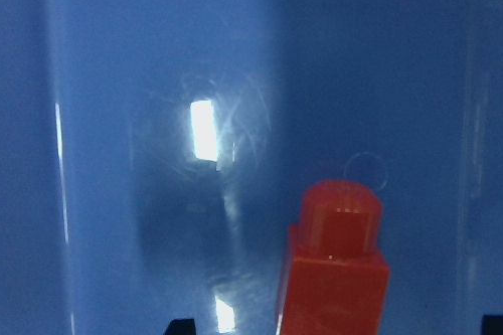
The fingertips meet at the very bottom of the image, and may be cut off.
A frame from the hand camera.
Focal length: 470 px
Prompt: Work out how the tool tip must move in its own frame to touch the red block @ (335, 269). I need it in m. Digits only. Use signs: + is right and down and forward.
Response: [-0.001, -0.027, -0.017]

